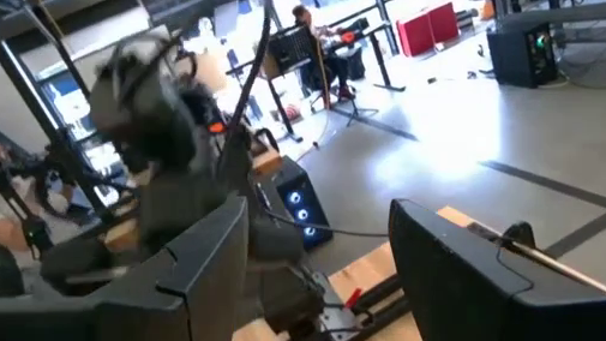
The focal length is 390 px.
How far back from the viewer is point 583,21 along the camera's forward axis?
311.0cm

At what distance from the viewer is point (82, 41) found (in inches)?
160.02

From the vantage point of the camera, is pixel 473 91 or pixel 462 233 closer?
pixel 462 233

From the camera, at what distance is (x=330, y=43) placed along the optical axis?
183.73 inches

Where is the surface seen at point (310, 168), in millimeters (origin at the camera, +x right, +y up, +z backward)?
(65, 20, -3692)

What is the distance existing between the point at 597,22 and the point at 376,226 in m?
2.63

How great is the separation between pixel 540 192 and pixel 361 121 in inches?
92.93

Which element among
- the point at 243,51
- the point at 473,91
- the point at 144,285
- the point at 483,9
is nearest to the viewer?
the point at 144,285

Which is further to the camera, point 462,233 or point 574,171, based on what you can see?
point 574,171

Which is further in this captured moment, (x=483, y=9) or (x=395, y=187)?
(x=483, y=9)

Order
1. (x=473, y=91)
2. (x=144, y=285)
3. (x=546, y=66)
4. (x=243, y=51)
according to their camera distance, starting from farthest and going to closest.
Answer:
(x=243, y=51)
(x=473, y=91)
(x=546, y=66)
(x=144, y=285)

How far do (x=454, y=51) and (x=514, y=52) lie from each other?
1.68 m

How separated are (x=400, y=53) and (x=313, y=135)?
1.67 meters

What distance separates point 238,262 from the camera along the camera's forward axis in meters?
0.09

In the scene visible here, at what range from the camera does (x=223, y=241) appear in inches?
3.05

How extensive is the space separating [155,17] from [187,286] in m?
4.81

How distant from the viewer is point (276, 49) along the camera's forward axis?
4276 millimetres

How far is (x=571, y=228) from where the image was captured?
6.043 feet

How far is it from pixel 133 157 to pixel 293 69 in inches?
166.53

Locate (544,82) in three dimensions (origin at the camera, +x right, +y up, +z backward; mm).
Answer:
(2081, 762, -3376)

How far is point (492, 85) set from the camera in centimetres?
378.1

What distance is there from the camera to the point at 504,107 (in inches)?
128.80

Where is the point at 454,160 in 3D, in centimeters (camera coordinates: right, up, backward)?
(107.5, 7.5, -280.8)
